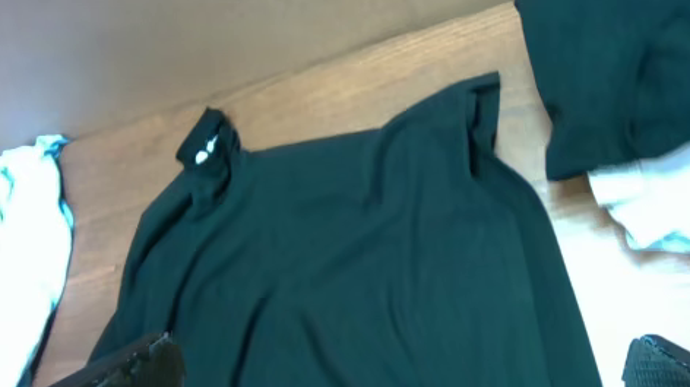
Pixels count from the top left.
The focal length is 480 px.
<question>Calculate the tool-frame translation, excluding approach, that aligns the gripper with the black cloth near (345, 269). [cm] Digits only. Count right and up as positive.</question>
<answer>[-6.4, -22.7]</answer>
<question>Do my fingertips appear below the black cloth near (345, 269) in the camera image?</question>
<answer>yes</answer>
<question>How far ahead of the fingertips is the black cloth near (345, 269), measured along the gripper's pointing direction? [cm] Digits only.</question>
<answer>35.9</answer>
